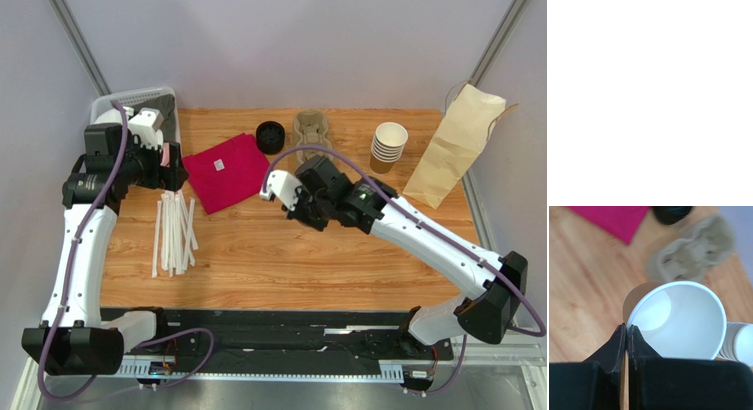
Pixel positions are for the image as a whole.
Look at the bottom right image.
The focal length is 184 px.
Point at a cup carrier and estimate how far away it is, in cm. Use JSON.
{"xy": [692, 249], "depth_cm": 39.5}
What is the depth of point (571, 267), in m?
0.41
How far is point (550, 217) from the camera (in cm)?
39.1
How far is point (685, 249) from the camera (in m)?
0.40
